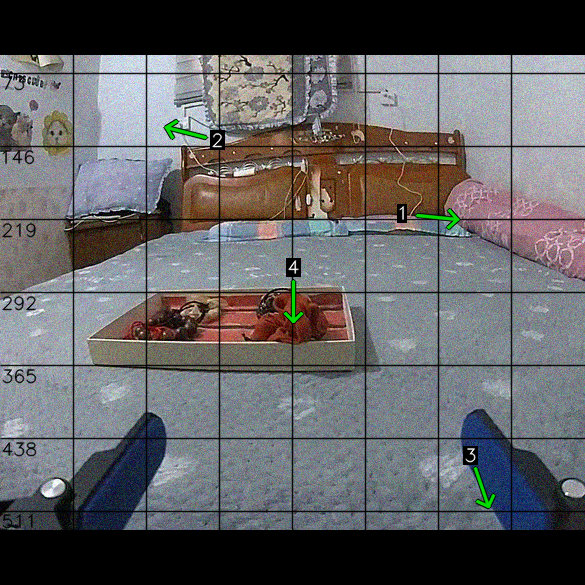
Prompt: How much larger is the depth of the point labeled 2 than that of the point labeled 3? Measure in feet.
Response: Approx. 7 feet.

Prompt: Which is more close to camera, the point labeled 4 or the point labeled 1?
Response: The point labeled 4.

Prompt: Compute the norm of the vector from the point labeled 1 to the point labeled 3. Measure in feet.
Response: Approx. 6 feet.

